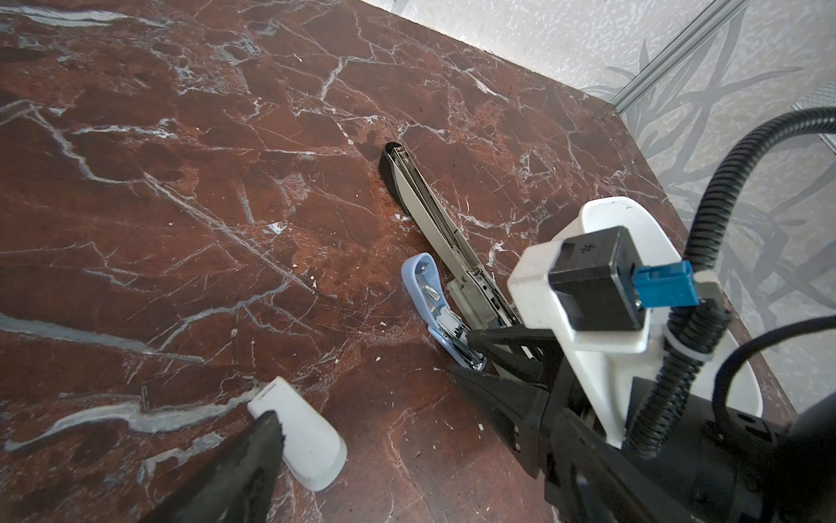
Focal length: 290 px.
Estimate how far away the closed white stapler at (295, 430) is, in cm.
15.0
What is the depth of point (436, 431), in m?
0.22
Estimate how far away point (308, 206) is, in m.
0.25
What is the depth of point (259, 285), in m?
0.21
